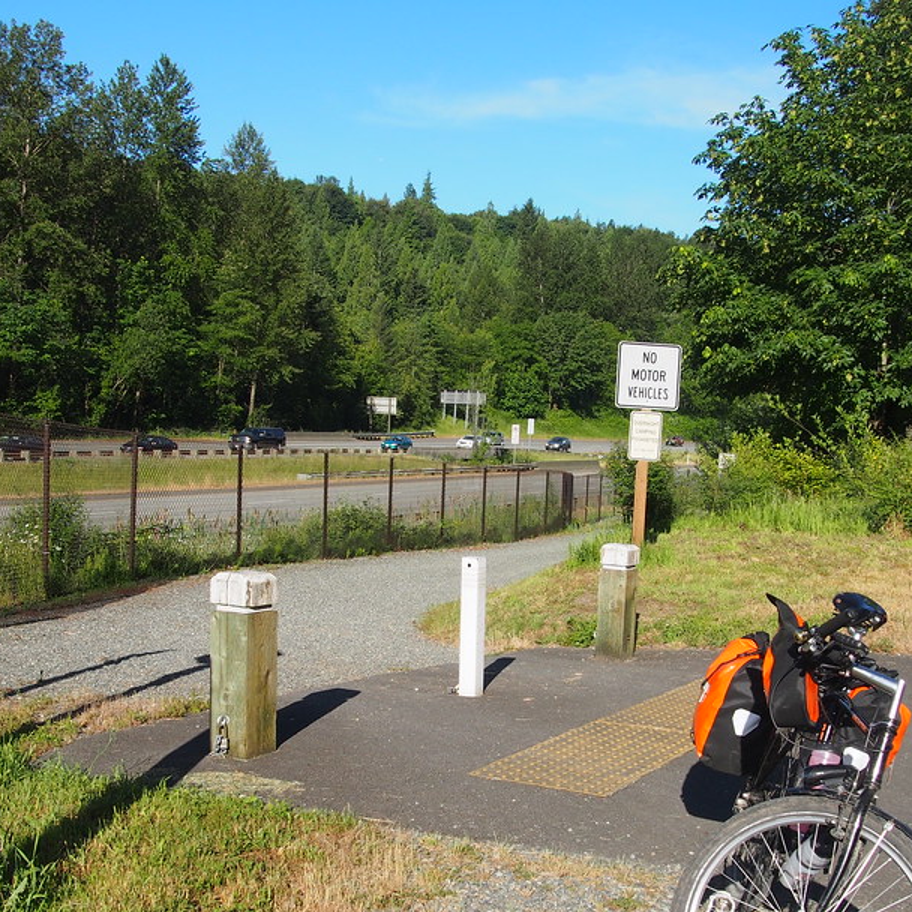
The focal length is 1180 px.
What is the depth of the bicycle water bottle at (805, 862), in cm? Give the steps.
Endpoints: (803, 837), (803, 889)
Actual size ≈ 16.2 cm
Size in pixels = 889 − 837 = 52 px
Depth = focal length × actual size ÷ size in pixels = 1180 × 16.2 ÷ 52 = 367.6 cm
